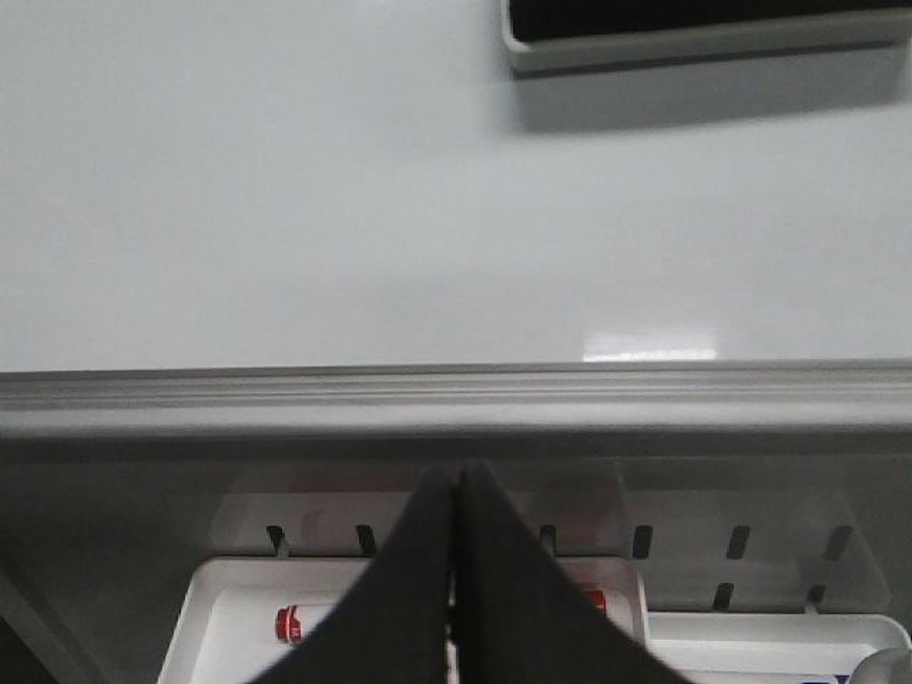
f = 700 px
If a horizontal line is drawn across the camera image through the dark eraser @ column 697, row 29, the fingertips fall below it.
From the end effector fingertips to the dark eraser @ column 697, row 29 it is 149mm.
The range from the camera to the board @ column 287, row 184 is 215mm.
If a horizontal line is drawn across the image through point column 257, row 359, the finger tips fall below it.
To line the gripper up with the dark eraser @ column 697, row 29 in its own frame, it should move 65mm right and 80mm up.
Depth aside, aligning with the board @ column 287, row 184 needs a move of 53mm left and 37mm up.
